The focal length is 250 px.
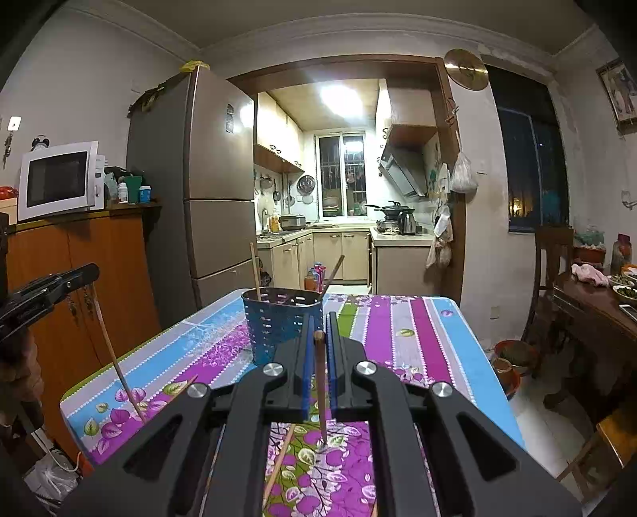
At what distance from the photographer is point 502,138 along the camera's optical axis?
3.770ft

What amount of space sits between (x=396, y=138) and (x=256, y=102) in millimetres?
1296

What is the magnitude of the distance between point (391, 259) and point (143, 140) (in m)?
1.805

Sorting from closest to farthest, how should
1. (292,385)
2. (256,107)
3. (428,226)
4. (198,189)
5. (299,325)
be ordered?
1. (292,385)
2. (299,325)
3. (198,189)
4. (256,107)
5. (428,226)

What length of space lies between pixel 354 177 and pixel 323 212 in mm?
726

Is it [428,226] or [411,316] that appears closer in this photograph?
[411,316]

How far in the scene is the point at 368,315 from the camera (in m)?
0.638

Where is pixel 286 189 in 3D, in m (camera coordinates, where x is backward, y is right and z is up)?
(-3.618, -0.525, 1.136)

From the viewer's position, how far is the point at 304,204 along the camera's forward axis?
143.59 inches

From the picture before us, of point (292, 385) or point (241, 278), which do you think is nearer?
point (292, 385)

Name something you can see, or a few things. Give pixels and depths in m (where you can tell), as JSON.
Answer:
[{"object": "tabletop", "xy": [398, 334], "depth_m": 0.528}, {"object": "brown chopstick", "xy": [321, 390]}]

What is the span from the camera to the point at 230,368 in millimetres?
422

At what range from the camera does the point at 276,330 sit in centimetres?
39.5

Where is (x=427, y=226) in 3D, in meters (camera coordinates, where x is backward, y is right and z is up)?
(-2.238, 1.065, 0.361)

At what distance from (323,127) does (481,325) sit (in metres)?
3.314

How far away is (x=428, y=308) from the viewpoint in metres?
0.651

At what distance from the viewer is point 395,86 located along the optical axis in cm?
145.3

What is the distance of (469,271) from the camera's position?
137.3cm
